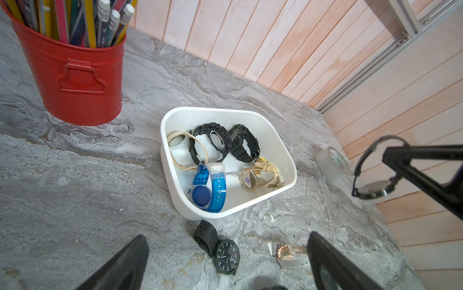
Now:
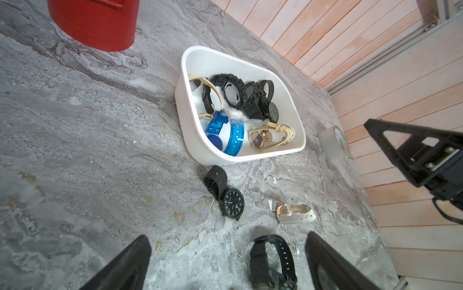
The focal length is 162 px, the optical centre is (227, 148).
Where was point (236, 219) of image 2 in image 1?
[233, 273]
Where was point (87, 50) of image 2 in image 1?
[77, 129]
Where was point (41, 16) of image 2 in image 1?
[36, 108]
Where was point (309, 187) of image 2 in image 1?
[312, 218]
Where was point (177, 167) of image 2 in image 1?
[166, 227]
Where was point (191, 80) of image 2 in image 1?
[174, 138]
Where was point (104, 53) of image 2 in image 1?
[92, 127]
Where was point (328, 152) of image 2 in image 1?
[327, 175]
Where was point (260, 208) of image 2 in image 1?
[258, 254]
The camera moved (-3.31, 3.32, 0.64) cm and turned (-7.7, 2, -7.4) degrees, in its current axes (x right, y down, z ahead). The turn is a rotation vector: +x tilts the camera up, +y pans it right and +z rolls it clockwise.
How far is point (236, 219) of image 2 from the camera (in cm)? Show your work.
Same point in image 1: (233, 273)
Lens distortion: small, but non-square pixels can throw off triangulation
Estimated depth ≈ 23.8 cm
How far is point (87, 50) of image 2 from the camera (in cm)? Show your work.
Same point in image 1: (77, 129)
Lens distortion: small, but non-square pixels can throw off triangulation
Estimated depth ≈ 20.2 cm
